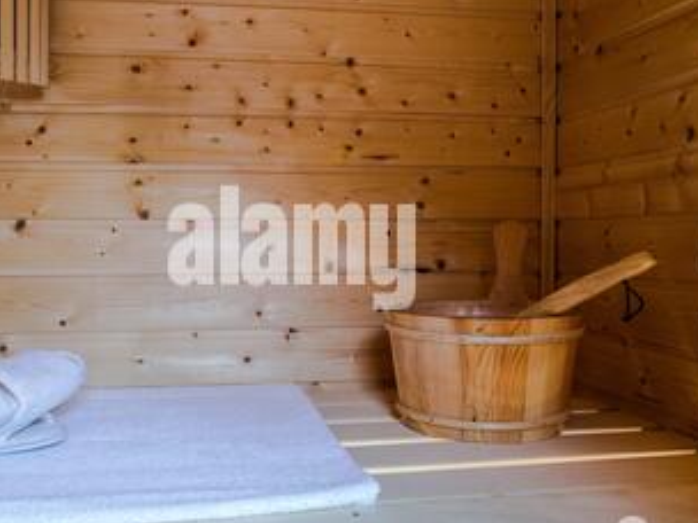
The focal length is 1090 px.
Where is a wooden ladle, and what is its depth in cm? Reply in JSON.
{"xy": [591, 285], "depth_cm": 132.6}
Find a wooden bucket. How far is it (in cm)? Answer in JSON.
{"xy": [483, 372], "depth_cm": 129.4}
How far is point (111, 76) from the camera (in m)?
1.596
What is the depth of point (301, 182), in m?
1.645
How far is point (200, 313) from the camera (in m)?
1.632
